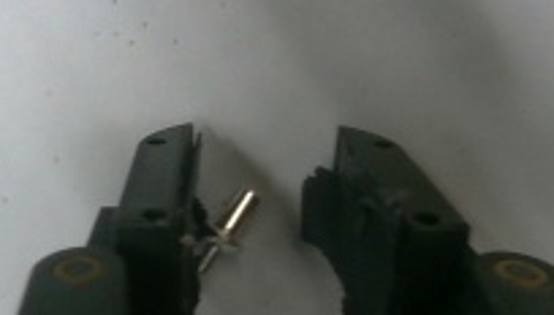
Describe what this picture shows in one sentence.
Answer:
Two dark gripper fingers are held open over a pale surface, with a small shiny metal piece next to the left finger.
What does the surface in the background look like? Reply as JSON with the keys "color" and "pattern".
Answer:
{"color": "light grey", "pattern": "mostly plain with a few small dark specks"}
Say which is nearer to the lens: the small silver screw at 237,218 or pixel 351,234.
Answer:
pixel 351,234
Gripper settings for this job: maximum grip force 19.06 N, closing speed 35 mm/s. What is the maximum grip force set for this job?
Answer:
19.06 N
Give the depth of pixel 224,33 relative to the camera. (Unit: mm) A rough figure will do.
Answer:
109
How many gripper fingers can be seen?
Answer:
Two
